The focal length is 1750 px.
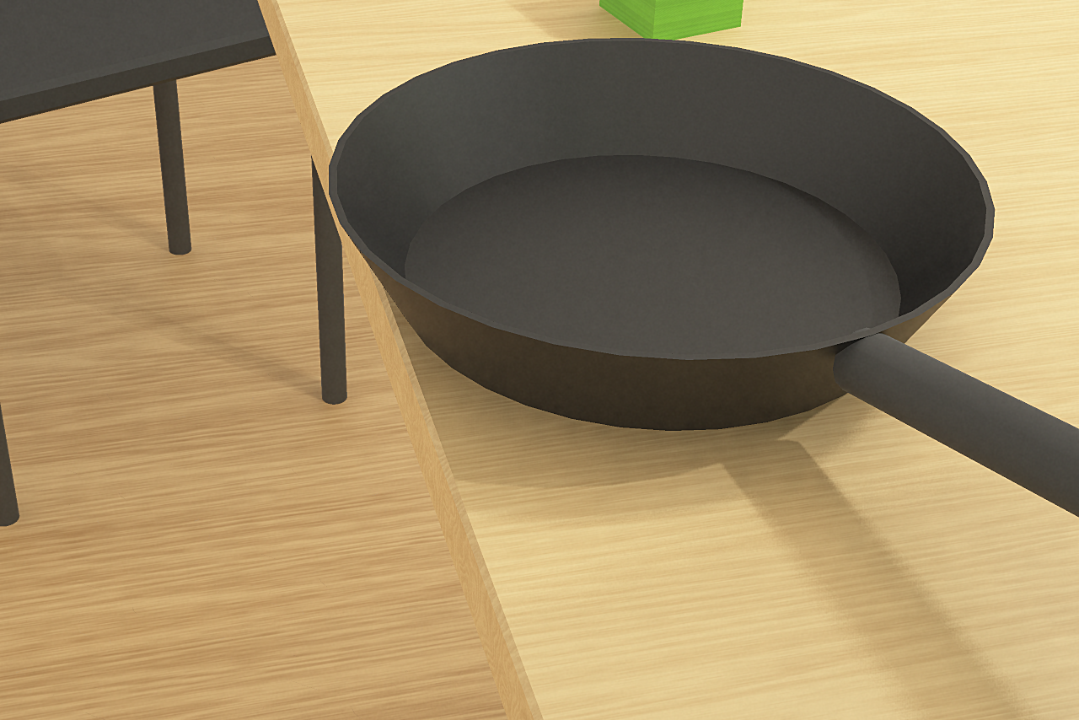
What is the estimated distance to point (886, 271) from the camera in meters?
0.666

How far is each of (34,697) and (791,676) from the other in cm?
120.3

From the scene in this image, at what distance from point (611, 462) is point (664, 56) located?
0.232 m

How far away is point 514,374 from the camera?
575 mm

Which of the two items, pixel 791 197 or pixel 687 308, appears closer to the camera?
pixel 687 308

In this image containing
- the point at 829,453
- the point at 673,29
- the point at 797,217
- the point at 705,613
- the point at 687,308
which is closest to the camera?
the point at 705,613

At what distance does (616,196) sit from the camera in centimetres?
70.7

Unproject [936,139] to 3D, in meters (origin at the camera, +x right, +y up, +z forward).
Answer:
(0.152, 0.085, 0.673)

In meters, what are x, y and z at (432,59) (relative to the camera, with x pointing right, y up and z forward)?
(-0.050, 0.140, 0.819)

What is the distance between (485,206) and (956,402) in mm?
243

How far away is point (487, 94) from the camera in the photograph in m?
0.716

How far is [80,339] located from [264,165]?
1.514ft

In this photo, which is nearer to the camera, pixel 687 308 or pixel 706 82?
pixel 687 308

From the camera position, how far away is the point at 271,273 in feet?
7.080

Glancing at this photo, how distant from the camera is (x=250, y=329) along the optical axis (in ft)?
6.740

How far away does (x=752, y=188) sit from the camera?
71.7 cm

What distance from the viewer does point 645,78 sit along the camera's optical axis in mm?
735
